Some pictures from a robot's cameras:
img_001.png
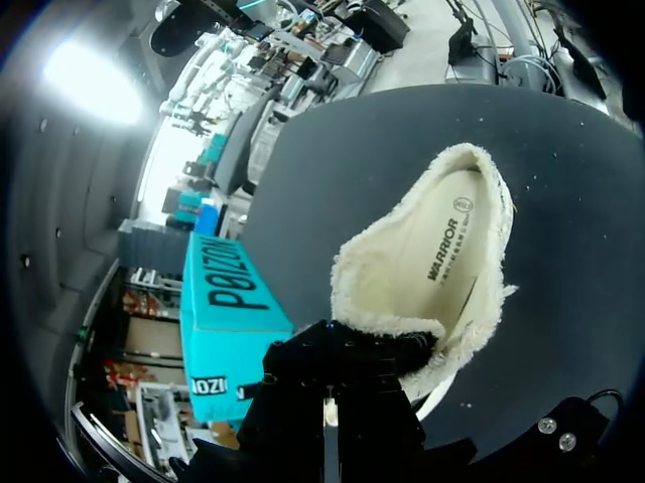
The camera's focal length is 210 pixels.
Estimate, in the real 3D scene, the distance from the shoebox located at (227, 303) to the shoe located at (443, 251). They're about 30.1 cm apart.
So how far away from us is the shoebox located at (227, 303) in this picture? It's 29.8 cm away.
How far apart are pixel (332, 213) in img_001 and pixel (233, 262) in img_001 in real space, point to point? I'd say 27.7 cm.
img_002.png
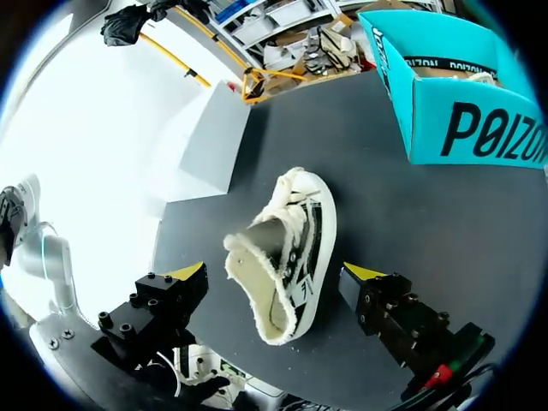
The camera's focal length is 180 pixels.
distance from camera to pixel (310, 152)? Pixel (310, 152) sits about 32.7 cm away.
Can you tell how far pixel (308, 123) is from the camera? I'd estimate 35.4 cm.
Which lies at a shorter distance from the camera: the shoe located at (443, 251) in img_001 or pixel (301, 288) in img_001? Going with the shoe located at (443, 251) in img_001.
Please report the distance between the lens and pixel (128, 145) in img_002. Approximately 103.3 cm.
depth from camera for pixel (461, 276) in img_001 That's 12.9 cm.
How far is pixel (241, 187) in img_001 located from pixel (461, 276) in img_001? Approximately 122.1 cm.
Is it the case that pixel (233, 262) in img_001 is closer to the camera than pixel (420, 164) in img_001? no
